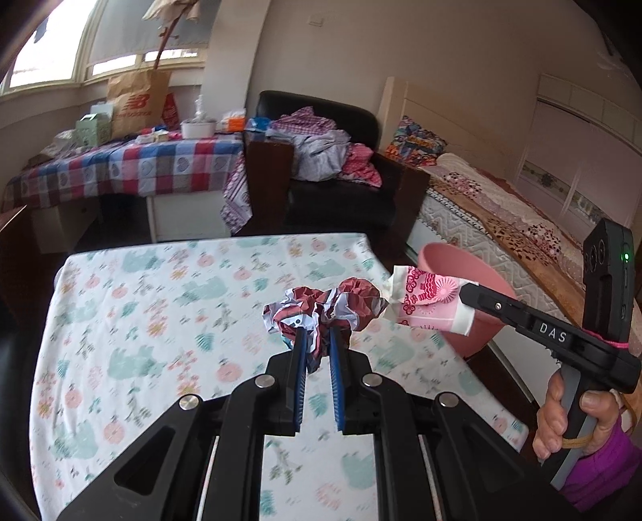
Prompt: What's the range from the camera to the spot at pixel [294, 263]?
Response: 14.4 inches, roughly.

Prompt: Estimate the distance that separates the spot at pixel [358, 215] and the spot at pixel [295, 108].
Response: Roughly 29.6 inches in a straight line.

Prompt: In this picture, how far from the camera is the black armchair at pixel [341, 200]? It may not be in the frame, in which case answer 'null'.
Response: It's 42.2 inches away.

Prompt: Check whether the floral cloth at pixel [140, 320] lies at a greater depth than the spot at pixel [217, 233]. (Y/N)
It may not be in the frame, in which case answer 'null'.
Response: N

